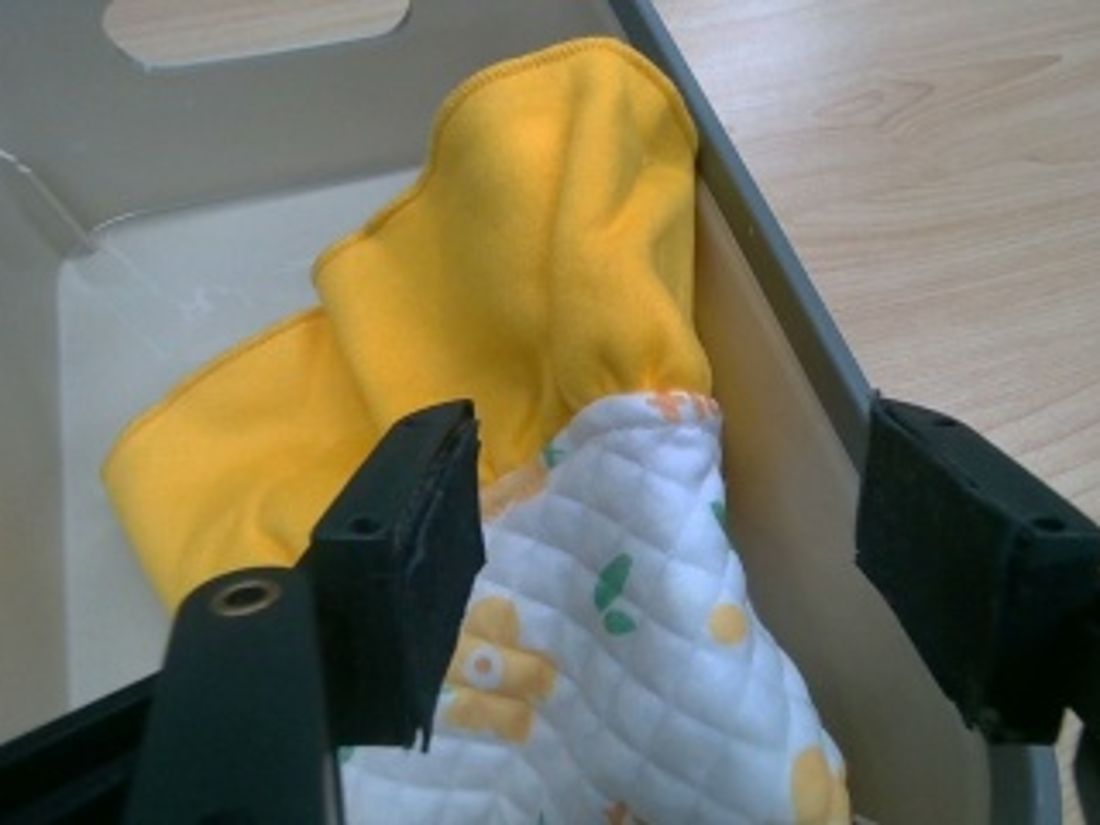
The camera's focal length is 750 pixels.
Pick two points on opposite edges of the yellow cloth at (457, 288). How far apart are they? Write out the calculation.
Real size ≈ 15.1 cm
Edge pixels: (129, 427), (693, 189)
Size in the image = √((693 − 129)² + (427 − 189)²) = 612 px
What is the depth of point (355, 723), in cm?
7.2
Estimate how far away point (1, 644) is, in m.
0.168
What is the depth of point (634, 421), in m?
0.133
